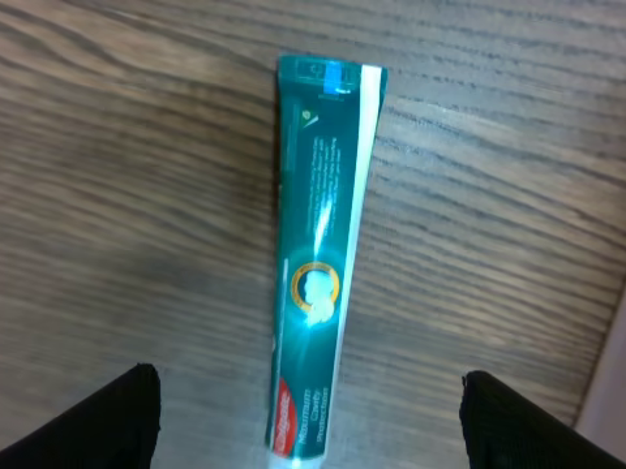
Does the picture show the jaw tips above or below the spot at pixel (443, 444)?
In the picture, the jaw tips are above the spot at pixel (443, 444).

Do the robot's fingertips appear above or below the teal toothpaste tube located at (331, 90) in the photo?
In the photo, the robot's fingertips are below the teal toothpaste tube located at (331, 90).

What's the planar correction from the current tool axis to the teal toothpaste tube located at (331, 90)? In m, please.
It's 0.006 m right and 0.056 m up.

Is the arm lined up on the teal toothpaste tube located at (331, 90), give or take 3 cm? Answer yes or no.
No

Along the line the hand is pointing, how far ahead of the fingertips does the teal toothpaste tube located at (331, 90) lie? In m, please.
It's 0.064 m.

